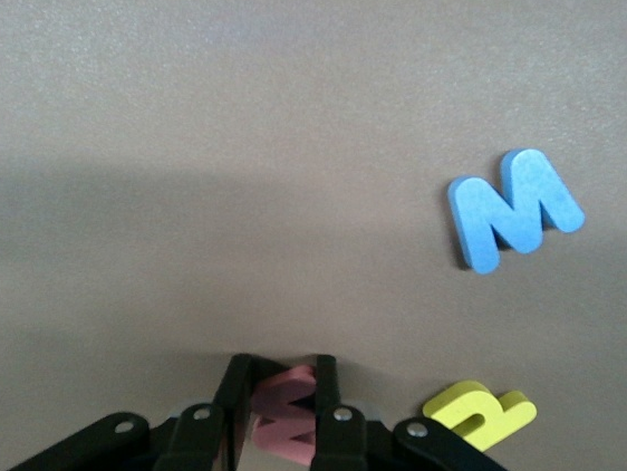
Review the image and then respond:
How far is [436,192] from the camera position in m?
0.144

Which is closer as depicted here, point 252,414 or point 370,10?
point 370,10

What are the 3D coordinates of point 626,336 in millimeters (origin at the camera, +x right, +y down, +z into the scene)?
(111, 36, 153)

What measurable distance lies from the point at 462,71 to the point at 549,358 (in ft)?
0.345

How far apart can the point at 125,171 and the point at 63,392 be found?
0.286 feet

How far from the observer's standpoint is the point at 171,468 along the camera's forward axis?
0.089 metres

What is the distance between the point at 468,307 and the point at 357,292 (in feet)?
0.129

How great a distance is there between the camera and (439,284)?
0.151m

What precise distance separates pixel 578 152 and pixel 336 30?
88 millimetres

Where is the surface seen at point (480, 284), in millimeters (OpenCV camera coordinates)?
(58, 17, 150)

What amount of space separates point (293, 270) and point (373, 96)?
2.50 inches

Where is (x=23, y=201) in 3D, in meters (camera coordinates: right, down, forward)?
(-0.099, -0.012, 0.146)

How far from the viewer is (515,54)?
0.445ft

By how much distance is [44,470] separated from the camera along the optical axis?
93mm

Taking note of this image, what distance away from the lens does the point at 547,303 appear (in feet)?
0.497

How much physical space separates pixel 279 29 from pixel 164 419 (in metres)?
0.144

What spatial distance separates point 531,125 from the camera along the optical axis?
5.51 inches

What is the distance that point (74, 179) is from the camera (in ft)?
0.474

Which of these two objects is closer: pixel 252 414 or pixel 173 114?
pixel 173 114

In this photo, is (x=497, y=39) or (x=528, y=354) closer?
(x=497, y=39)

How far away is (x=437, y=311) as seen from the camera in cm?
15.3
